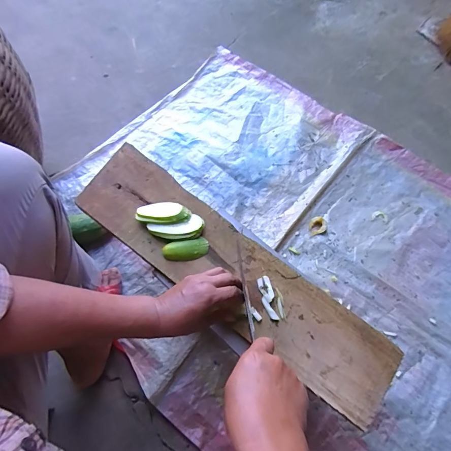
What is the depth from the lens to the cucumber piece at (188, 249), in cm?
55.6
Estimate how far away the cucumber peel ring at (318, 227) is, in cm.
81.1
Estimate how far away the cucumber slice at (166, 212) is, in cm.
57.9
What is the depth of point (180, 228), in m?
0.559
